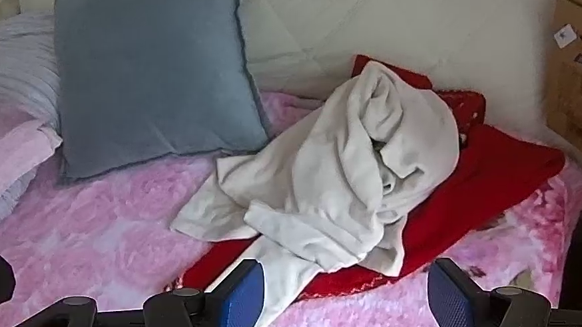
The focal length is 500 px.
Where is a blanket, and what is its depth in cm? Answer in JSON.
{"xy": [329, 195], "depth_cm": 71.9}
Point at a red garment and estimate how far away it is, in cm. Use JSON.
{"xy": [499, 171], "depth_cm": 74.7}
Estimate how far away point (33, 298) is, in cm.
70.9
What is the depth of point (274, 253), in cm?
72.5
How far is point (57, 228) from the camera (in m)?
0.819
